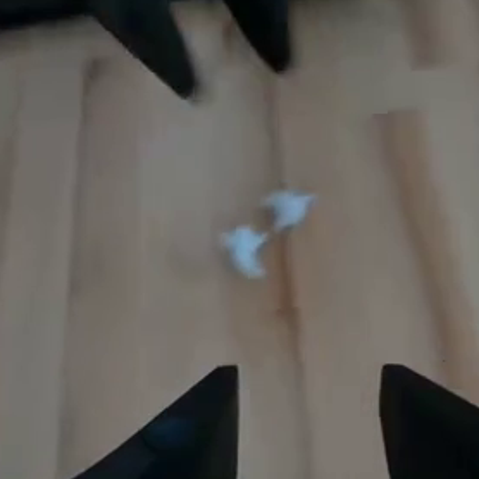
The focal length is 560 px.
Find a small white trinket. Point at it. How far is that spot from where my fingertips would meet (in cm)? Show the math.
Where the fingertips would meet: pixel (307, 383), depth ≈ 10.9 cm
Small white trinket: pixel (243, 240), depth ≈ 33.5 cm
Ahead = object depth - fingertip depth = 33.5 - 10.9 = 22.6 cm
Right of the fingertips ≈ -1.6 cm
Down from the fingertips ≈ -4.7 cm
Total distance = sqrt(ahead^2 + right^2 + down^2) = sqrt(22.6^2 + (-1.6)^2 + (-4.7)^2) = 23.1 cm
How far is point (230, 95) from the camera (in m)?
0.380
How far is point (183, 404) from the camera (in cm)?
8.5
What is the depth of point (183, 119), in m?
0.378
